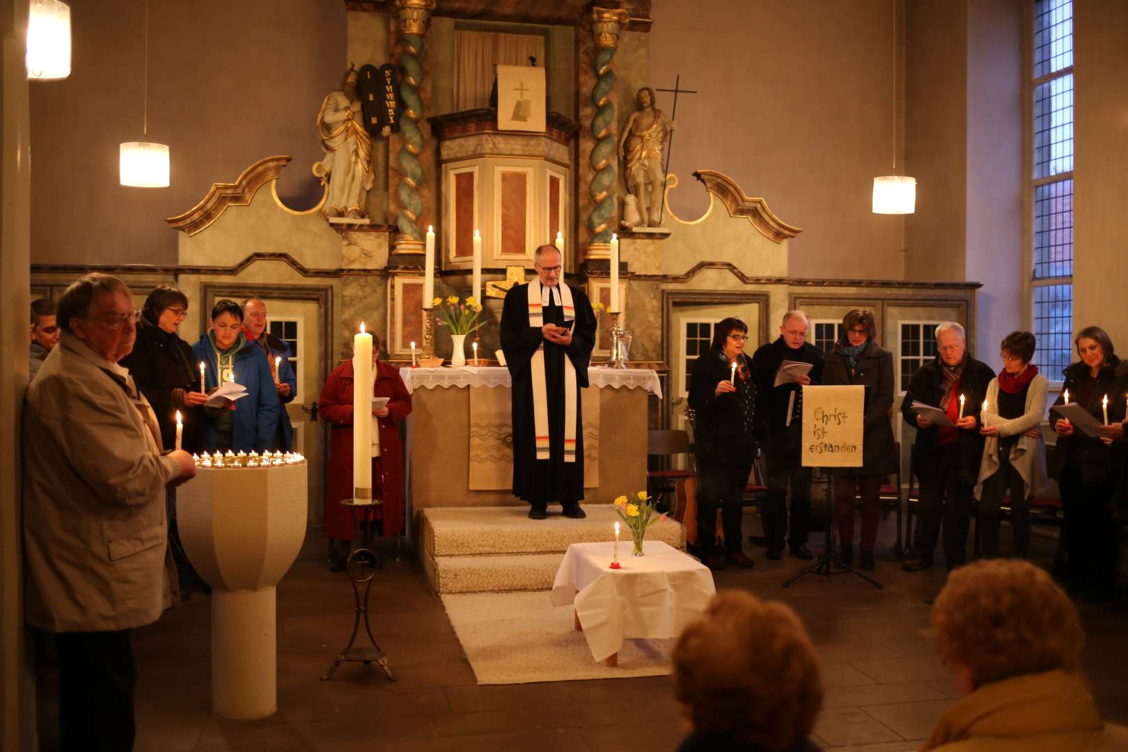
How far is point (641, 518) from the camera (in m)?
4.992
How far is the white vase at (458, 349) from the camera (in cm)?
736.7
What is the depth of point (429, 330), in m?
7.312
